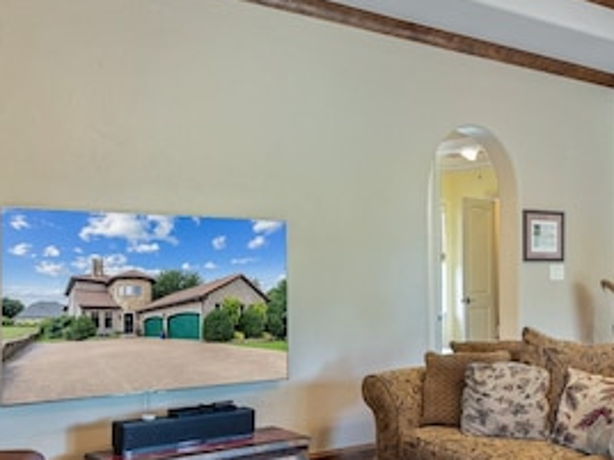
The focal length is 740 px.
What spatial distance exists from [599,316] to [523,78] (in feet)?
6.59

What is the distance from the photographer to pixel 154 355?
3705mm

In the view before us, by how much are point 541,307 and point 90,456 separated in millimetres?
3696

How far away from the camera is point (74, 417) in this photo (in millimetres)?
3526

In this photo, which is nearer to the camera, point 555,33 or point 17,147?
point 17,147

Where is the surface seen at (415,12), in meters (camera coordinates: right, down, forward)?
(0.64, -1.30, 4.77)

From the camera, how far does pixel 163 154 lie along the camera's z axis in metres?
3.95

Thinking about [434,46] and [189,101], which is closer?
[189,101]

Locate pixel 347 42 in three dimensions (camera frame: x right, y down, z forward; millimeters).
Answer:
(230, -1128, 4762)

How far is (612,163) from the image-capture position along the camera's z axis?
6.34 m

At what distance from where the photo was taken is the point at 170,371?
3766 mm

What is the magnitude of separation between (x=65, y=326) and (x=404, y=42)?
290cm

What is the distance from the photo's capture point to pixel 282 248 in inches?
167

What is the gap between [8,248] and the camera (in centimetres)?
329

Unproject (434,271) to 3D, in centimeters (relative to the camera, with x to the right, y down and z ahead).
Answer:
(88, 31, 531)

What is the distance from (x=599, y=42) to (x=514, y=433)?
3016 mm

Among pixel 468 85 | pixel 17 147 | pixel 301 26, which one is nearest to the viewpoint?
pixel 17 147

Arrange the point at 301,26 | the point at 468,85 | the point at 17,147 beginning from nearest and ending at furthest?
the point at 17,147
the point at 301,26
the point at 468,85

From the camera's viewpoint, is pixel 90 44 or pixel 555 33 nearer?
pixel 90 44

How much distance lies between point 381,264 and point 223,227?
123 cm

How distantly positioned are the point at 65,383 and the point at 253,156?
1664 millimetres

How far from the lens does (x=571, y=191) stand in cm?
602

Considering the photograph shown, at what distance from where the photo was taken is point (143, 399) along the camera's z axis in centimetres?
375
